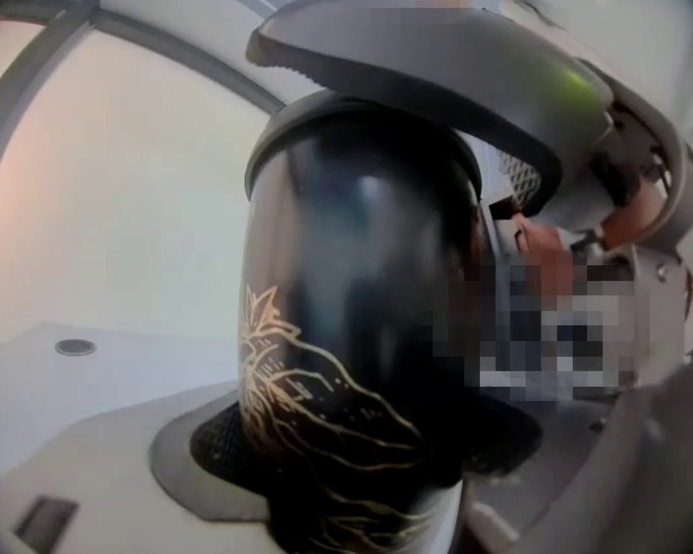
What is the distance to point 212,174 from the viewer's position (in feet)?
2.231

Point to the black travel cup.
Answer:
(351,376)

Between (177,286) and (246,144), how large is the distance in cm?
70.7

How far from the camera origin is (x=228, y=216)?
0.752 m

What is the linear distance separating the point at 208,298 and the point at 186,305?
0.296 feet

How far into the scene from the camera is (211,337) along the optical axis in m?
0.695

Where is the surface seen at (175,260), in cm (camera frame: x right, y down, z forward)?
(-62.5, -6.1, 59.5)

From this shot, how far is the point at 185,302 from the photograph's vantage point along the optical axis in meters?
0.623

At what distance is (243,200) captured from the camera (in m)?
0.806

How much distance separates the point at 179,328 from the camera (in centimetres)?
60.1

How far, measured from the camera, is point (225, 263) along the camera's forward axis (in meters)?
0.751

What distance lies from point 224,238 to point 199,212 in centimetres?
14.5

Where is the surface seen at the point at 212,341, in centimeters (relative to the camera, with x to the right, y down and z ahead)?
(-54.7, 26.3, 69.8)

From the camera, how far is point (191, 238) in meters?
0.639

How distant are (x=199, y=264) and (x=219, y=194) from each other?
0.304m
